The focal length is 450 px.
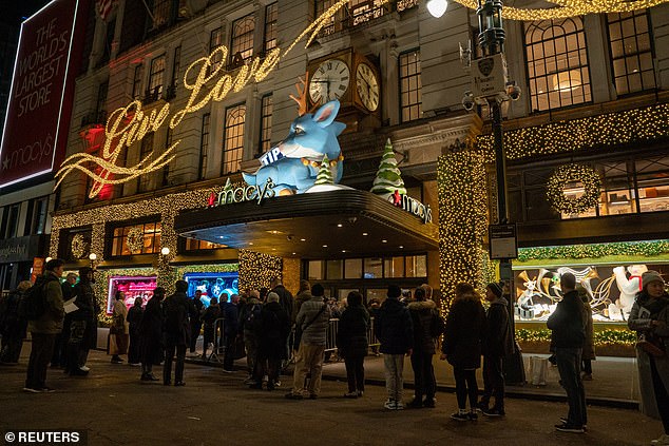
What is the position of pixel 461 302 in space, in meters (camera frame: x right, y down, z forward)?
(1.80, 1.12, 6.43)

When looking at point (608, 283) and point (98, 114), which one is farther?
point (98, 114)

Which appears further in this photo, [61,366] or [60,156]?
[60,156]

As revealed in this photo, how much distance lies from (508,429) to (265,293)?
23.2 ft

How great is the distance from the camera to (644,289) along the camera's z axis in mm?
5594

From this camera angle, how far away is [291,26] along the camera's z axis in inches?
822

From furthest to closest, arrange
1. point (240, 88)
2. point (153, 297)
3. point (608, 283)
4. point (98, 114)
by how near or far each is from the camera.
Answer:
point (98, 114) > point (240, 88) > point (608, 283) > point (153, 297)

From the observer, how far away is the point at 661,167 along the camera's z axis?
12.5 metres

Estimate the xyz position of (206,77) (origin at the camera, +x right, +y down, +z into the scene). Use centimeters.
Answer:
(-661, -751, 2341)

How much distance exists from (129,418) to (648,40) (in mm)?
16183

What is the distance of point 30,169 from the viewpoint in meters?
29.0

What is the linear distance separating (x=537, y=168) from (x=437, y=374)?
25.5ft

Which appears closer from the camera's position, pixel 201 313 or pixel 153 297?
pixel 153 297

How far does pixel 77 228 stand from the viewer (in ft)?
89.8

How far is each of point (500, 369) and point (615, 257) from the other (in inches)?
326

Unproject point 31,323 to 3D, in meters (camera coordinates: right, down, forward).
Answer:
(-5.06, 1.67, 7.57)

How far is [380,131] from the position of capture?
17312 mm

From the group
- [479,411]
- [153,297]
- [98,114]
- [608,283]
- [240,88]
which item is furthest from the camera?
[98,114]

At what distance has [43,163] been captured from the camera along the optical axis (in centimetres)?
2825

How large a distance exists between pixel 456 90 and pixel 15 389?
14746 mm

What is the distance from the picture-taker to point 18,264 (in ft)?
100

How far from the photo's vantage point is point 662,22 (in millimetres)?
13008

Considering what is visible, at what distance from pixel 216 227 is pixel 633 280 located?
11836 mm
